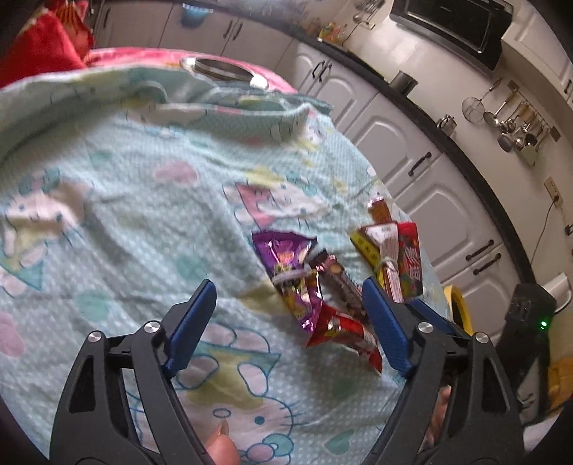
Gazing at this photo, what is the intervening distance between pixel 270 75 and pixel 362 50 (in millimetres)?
1420

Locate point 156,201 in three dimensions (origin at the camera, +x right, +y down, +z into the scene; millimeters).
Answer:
(-95, -20, 142)

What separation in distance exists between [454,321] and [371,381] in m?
0.51

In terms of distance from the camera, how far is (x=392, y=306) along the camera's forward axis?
90mm

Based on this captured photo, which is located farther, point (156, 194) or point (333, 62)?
point (333, 62)

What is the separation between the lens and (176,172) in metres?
0.16

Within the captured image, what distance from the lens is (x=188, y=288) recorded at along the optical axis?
0.12 metres

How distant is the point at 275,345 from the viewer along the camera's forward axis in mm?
135

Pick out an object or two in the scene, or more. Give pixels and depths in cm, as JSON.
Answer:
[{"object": "cartoon-print sheet", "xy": [143, 215], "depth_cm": 13.2}]

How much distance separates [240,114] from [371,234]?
0.21 meters

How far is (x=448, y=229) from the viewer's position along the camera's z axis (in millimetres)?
643

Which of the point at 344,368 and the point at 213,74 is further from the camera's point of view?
the point at 213,74

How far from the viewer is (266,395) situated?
0.11 m

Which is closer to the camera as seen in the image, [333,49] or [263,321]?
[263,321]

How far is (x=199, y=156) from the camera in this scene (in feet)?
0.62

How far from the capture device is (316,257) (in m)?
0.19

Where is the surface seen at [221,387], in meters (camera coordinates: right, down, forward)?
(-0.037, 0.091, 0.098)

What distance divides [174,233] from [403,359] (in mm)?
149
